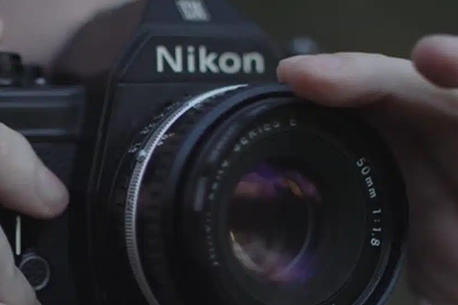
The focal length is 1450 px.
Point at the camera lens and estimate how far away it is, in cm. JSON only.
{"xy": [262, 220], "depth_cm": 33.7}
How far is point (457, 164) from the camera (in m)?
0.349
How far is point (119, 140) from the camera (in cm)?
33.4
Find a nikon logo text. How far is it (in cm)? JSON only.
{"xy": [208, 61], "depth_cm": 34.2}
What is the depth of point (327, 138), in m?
0.322
